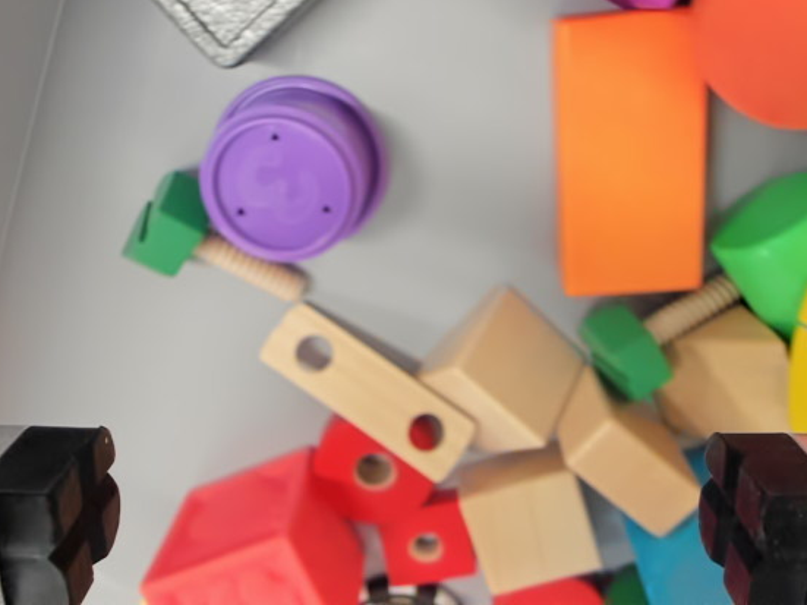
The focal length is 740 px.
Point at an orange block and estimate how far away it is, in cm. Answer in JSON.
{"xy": [631, 110], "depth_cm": 23.4}
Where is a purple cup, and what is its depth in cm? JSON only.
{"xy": [293, 166], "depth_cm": 22.4}
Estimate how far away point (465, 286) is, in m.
0.275
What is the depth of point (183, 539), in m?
0.267
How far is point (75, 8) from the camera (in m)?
0.232
